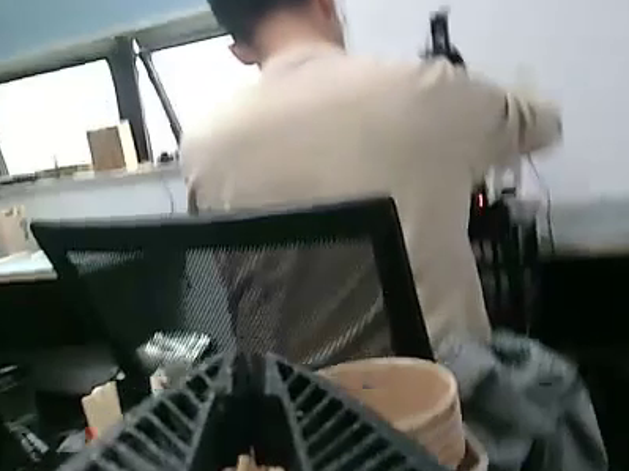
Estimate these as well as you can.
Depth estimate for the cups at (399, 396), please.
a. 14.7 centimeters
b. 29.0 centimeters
b.
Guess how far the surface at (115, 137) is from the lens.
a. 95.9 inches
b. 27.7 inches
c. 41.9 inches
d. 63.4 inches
a.
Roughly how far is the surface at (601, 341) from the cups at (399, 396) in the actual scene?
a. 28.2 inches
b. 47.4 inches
b.
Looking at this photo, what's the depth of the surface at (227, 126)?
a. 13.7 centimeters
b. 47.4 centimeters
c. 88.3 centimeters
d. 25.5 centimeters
c.
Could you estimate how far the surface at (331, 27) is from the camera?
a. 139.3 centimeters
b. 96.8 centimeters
b.
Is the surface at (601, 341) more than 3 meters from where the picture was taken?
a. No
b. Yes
a.
